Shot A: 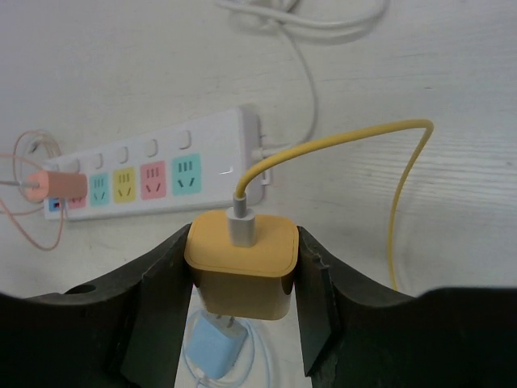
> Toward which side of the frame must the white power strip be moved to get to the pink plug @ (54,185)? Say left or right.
Left
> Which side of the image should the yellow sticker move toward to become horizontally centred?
Right
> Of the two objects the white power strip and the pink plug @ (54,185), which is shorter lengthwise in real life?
The pink plug
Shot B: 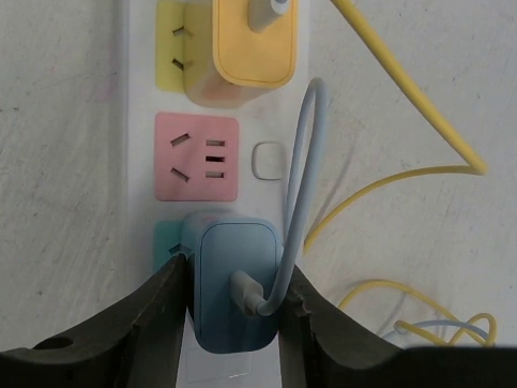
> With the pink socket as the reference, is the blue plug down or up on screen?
Down
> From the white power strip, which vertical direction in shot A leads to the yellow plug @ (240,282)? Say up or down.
Down
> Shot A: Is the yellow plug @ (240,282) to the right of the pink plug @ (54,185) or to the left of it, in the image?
Right
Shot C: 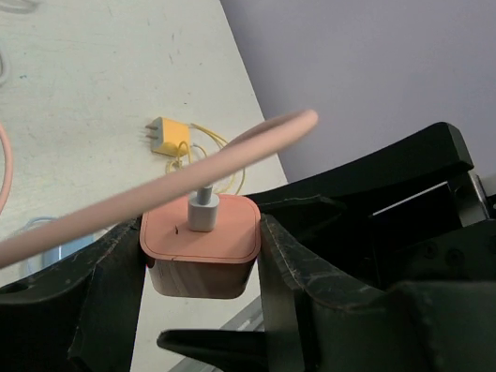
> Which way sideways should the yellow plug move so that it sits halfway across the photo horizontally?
Right
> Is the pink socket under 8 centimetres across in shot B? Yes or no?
Yes
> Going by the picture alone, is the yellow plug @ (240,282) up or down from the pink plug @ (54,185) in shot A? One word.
Down
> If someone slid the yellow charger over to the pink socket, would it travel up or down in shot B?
Down
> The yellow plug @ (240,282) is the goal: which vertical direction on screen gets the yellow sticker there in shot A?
Down
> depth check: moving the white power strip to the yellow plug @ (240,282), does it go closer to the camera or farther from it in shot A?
Closer
